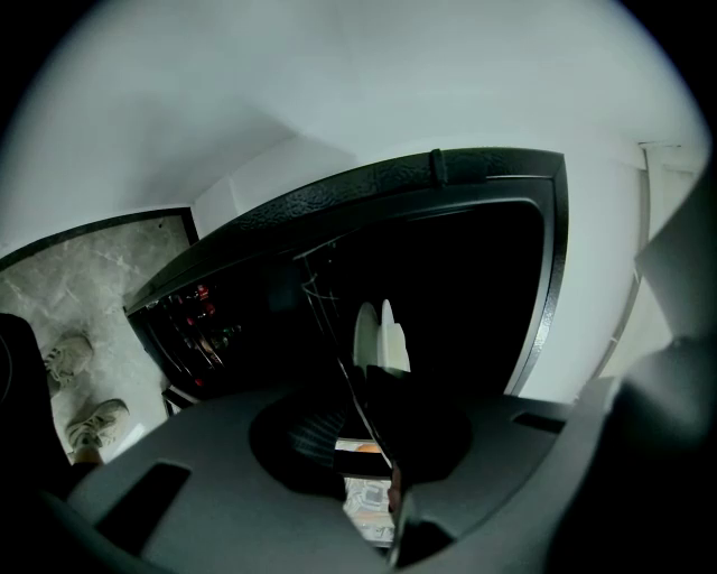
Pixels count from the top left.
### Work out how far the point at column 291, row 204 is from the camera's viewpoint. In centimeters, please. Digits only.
10.0

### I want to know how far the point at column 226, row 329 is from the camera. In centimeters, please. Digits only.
48.7

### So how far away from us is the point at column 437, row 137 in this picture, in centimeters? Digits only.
37.5

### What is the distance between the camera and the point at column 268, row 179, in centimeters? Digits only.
46.2

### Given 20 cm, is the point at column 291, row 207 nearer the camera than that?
yes

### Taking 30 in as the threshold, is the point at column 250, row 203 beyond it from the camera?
no

